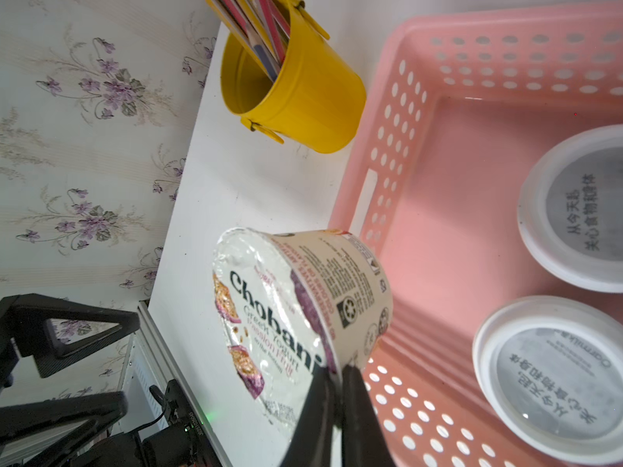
(1) does the spot at (x=138, y=387) sit further than 100 cm away from the lens
Format: JSON
Solution: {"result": false}
(2) In this picture, how far from the camera is the spot at (x=386, y=199)? Measure in cm. Format: JSON
Solution: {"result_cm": 23.1}
(3) What depth would a depth sensor at the camera report for the spot at (x=38, y=194)? Measure in cm. Format: JSON
Solution: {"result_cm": 46.0}
(4) So how far away from us is the spot at (x=176, y=383) in this picture? Measure in cm. Format: JSON
Solution: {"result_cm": 49.6}
(5) i need the depth for the spot at (x=129, y=362)
Measure in cm. Format: JSON
Solution: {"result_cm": 64.9}
(6) How far off is the spot at (x=538, y=19) from whoever took this picture? Measure in cm. Format: JSON
Solution: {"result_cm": 13.2}
(7) Estimate the distance from the camera to the spot at (x=527, y=88). Measure in cm. Format: JSON
Solution: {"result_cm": 18.0}
